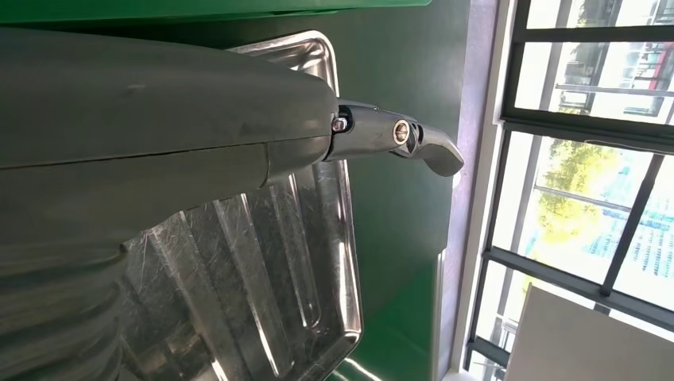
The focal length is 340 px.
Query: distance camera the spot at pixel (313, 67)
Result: Approximately 25.1 centimetres.
